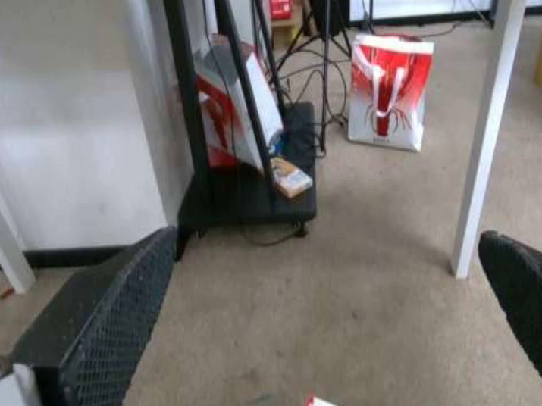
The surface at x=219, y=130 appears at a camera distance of 47.5 in.
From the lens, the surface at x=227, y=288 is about 39.7 in away.
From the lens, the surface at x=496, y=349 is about 30.4 in away.
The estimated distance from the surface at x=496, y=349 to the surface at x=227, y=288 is 26.1 in.
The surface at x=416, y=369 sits 30.2 in from the camera.
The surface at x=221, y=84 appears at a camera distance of 41.4 in.
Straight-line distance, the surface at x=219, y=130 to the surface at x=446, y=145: 35.0 in.
